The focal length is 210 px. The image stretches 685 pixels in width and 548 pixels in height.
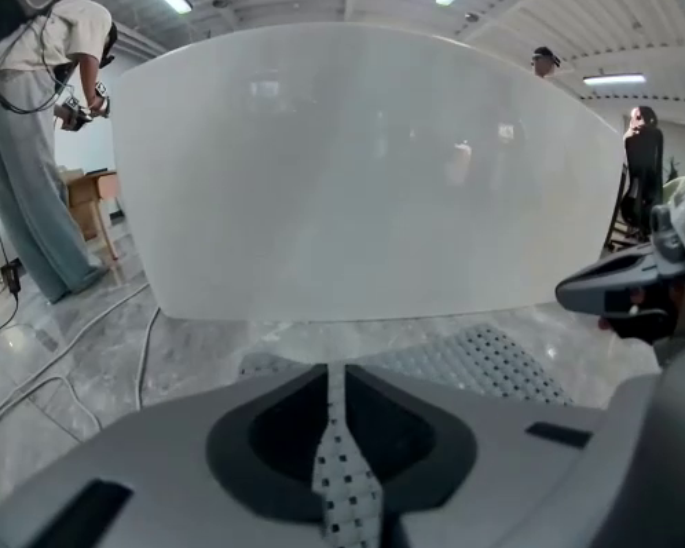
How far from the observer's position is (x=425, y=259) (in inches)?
15.92

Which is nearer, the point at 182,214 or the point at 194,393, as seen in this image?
the point at 194,393

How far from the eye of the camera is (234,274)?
1.288 ft

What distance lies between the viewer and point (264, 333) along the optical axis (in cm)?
41.9

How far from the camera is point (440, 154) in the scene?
307 millimetres

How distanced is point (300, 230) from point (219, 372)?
297 millimetres

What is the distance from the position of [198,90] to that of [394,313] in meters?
0.574

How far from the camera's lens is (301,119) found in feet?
0.884

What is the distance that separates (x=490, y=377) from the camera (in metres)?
0.309

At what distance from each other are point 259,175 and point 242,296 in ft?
0.821

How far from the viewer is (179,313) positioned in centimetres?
43.0

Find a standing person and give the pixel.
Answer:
(33, 145)

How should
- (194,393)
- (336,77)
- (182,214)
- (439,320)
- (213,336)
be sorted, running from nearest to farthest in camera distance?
(336,77) < (194,393) < (182,214) < (213,336) < (439,320)

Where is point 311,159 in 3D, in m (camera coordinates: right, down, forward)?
(-0.050, -0.184, 0.302)

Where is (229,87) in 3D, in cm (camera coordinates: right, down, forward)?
(-17.9, -29.2, 23.0)

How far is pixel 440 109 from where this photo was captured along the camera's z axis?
266 mm

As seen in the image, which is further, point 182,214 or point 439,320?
point 439,320

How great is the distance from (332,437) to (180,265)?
425mm
